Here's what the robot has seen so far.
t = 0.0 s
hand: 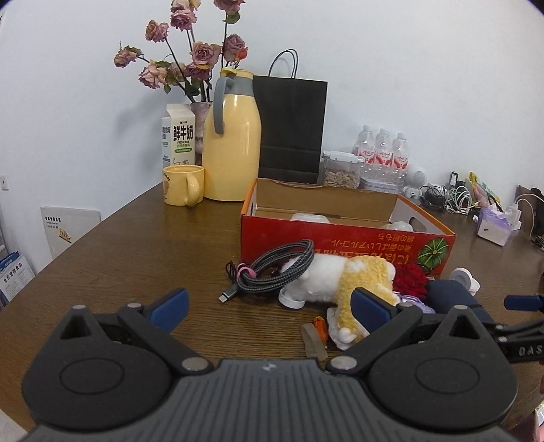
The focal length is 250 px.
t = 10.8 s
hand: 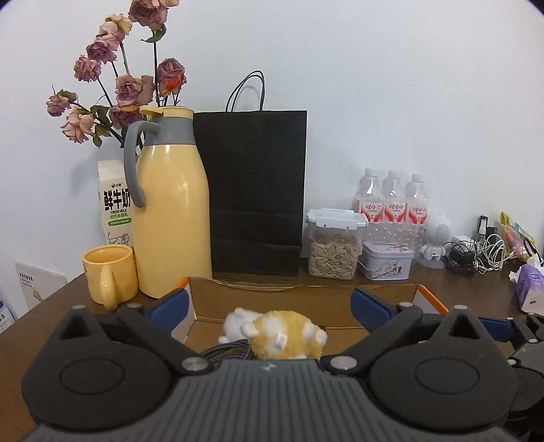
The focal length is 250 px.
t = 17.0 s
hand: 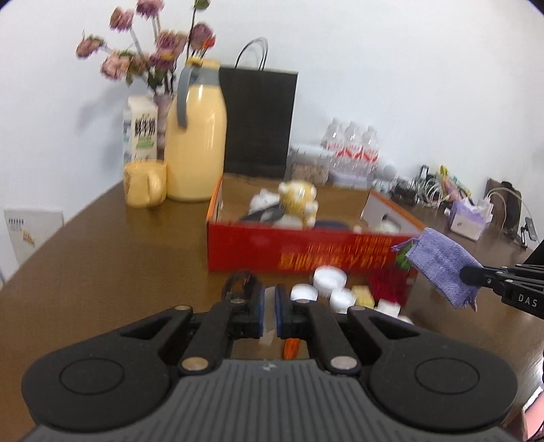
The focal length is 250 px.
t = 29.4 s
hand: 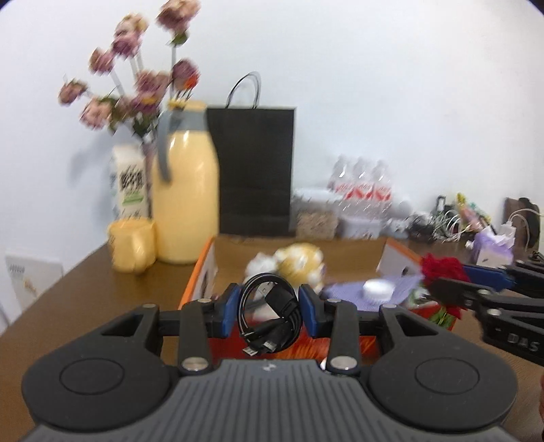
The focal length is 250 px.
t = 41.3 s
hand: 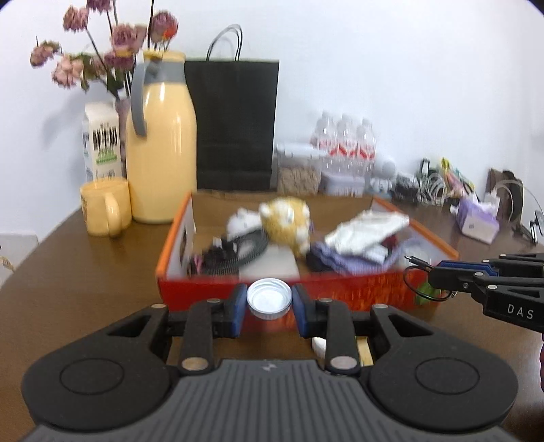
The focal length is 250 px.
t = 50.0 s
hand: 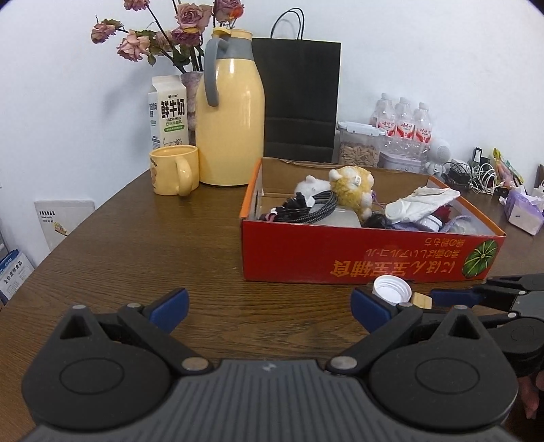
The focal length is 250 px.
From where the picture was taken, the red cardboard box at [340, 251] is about 22.8 centimeters away.
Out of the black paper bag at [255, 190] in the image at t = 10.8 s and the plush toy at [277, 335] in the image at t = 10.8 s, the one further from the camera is the black paper bag.
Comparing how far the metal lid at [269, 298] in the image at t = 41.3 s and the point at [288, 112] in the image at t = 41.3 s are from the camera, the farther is the point at [288, 112] in the image at t = 41.3 s.
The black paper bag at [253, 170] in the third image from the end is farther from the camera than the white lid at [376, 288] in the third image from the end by 29.3 centimeters.
